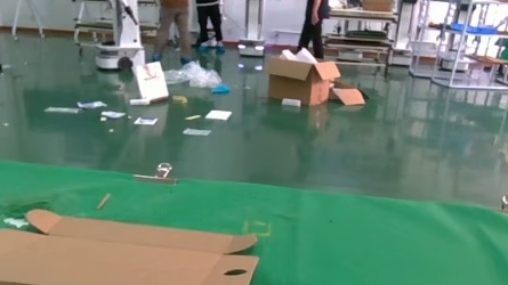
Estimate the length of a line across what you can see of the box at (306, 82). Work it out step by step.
Real size: about 55.8 cm
Opposite edges: (269, 80), (329, 84)
Apparent size = sqrt((329 - 269)^2 + (84 - 80)^2) = 60 px
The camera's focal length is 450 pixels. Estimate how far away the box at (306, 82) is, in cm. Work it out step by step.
Distance = focal length * real size / apparent size = 450 * 55.8 / 60 = 418.5 cm
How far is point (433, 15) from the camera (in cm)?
526.9
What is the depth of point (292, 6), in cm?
549.5
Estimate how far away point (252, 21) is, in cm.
566.8
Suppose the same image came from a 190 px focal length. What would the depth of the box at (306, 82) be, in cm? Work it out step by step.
Distance = focal length * real size / apparent size = 190 * 55.8 / 60 = 176.7 cm
